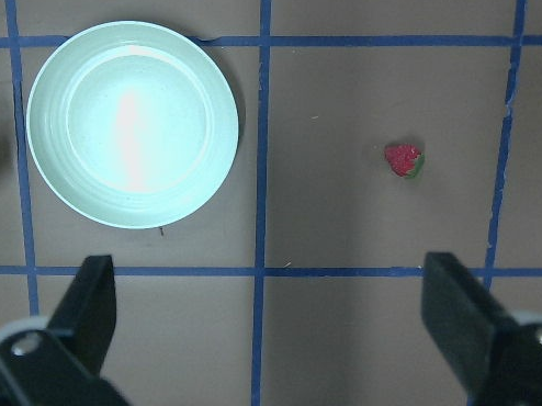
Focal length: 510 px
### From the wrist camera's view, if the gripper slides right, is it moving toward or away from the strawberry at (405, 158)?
Toward

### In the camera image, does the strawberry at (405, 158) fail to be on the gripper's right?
No

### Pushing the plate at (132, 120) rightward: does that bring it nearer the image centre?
Yes

